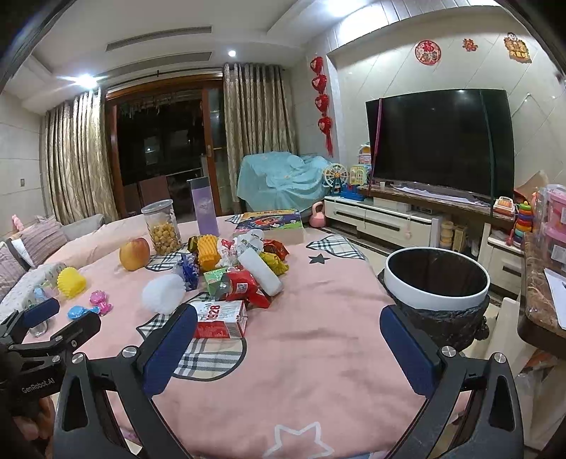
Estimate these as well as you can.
**Looking at this photo, is the white-rimmed bin at 437,281 or the TV at 439,141 farther from where the picture was taken?**
the TV

**Which object lies further away from the lens, the point at 352,216 or the point at 286,143?**
the point at 286,143

**nearer the camera? the point at 163,127 or the point at 335,134**
the point at 335,134

**What is the distance between the camera and the point at 219,88 in m?**
about 2.35 m

**Determine whether the point at 243,129 is positioned at a distance of less than 2 m from the camera. True or false?**
false

